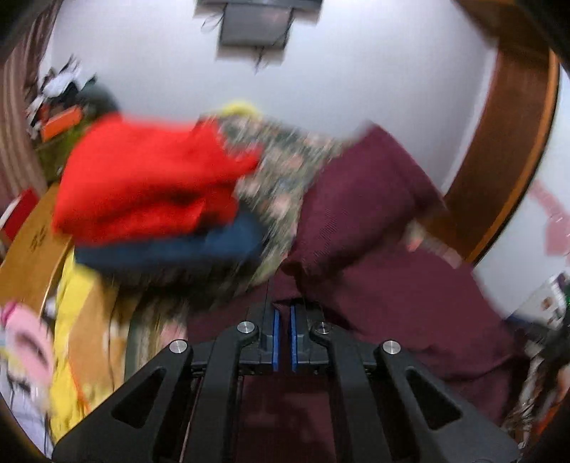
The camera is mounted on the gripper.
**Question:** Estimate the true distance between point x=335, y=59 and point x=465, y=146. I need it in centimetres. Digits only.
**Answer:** 158.4

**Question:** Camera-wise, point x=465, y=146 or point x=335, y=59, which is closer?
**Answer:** point x=335, y=59

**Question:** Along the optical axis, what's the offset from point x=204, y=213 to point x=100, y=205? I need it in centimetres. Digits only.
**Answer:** -7.0

